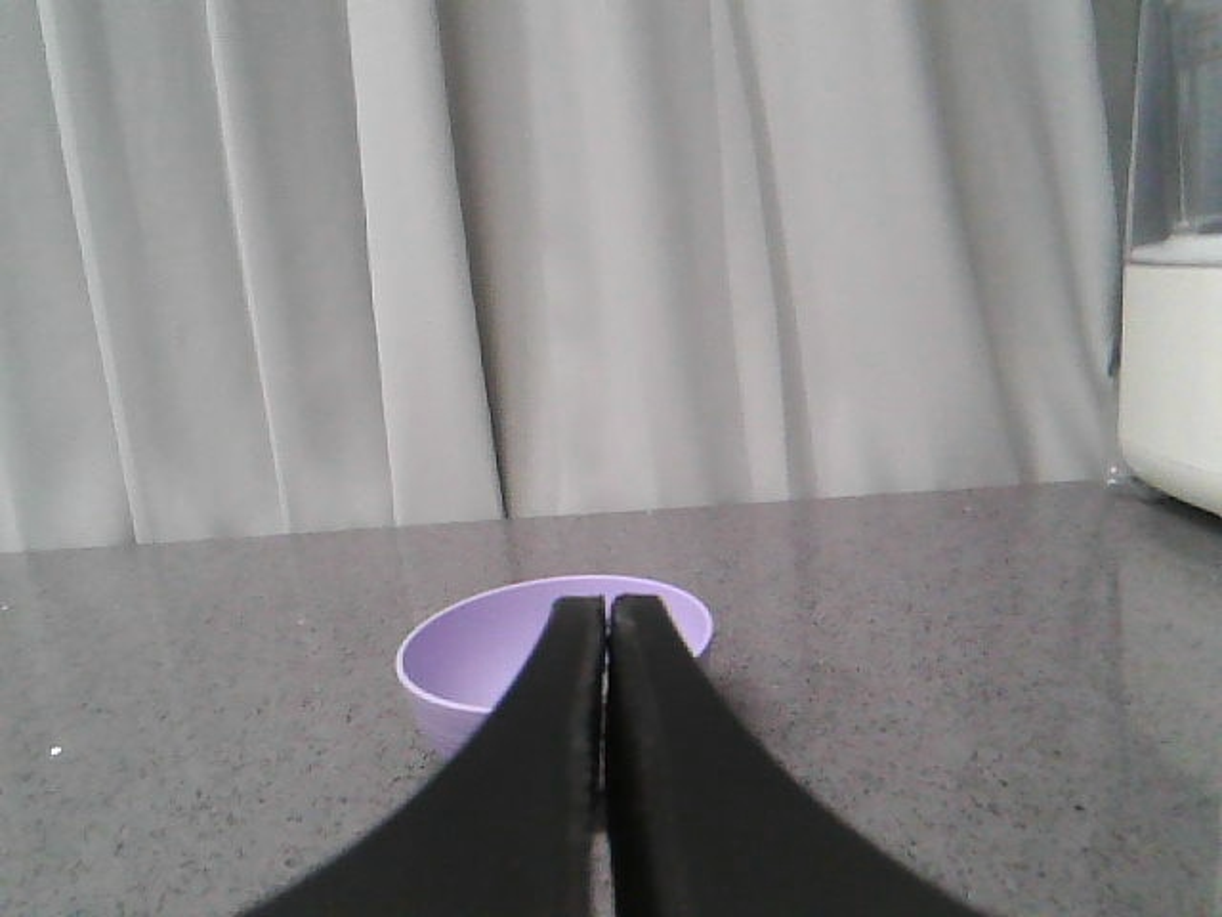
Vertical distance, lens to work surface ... 8.7 inches
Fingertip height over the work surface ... 6.6 inches
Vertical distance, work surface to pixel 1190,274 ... 6.5 inches
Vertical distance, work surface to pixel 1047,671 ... 0.0 inches
